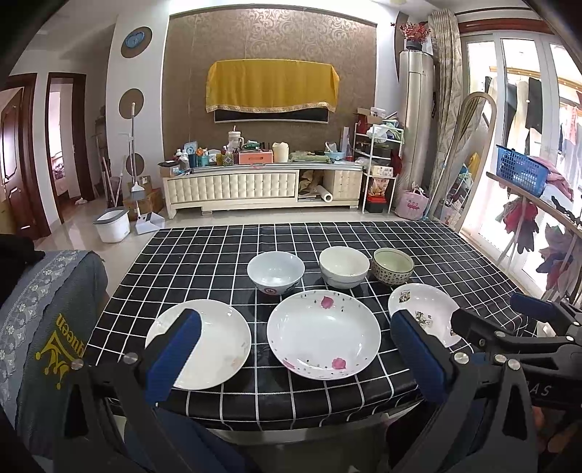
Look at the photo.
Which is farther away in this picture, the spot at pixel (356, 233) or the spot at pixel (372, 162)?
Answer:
The spot at pixel (372, 162) sits farther back.
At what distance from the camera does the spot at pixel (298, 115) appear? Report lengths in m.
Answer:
Roughly 1.79m.
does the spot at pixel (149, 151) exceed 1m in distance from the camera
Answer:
Yep.
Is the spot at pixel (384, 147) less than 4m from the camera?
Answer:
Yep.
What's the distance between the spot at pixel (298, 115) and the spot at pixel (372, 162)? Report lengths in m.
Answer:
Best guess: 0.79m.
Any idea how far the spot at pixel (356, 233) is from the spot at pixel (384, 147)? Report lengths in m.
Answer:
approx 1.44m
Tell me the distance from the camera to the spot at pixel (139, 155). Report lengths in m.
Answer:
I'd estimate 1.68m.
